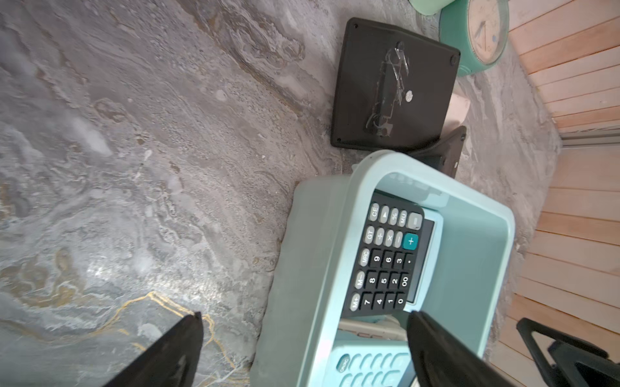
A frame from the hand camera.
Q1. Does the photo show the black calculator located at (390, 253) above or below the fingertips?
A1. Above.

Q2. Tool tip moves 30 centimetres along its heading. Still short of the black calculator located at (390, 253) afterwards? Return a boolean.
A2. False

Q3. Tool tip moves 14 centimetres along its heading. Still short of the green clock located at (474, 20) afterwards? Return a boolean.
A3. True

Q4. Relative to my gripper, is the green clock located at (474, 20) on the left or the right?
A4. Right.

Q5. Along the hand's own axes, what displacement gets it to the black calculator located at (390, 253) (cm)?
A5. 9.0 centimetres to the right; 6.3 centimetres down; 11.6 centimetres forward.

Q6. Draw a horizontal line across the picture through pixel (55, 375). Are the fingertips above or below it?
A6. Above.

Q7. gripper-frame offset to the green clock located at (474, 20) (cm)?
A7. 24.6 centimetres to the right; 16.1 centimetres up; 32.4 centimetres forward.

